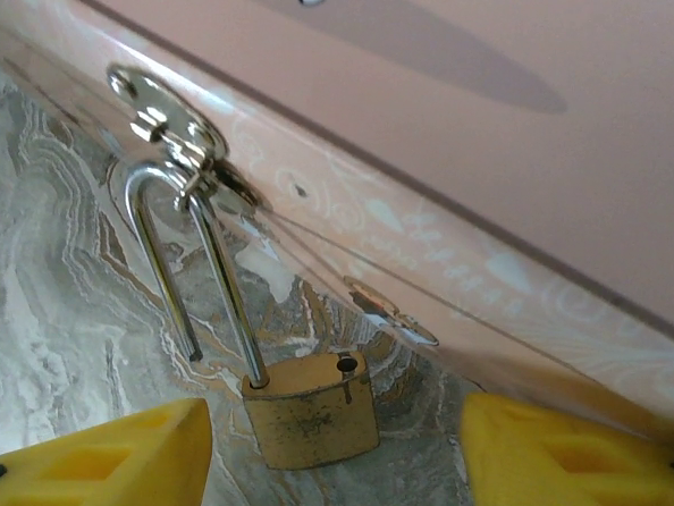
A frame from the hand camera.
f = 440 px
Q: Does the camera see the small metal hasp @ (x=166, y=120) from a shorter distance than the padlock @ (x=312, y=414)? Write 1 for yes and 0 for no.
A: 1
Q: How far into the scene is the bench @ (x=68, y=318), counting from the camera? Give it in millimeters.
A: Maybe 134mm.
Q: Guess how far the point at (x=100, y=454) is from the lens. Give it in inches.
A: Maybe 2.8in.
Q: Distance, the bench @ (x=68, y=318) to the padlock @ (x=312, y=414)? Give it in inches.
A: Just about 3.3in.
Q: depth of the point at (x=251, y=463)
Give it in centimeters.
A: Its depth is about 11.9cm.
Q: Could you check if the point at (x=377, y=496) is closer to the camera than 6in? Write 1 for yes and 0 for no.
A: 1
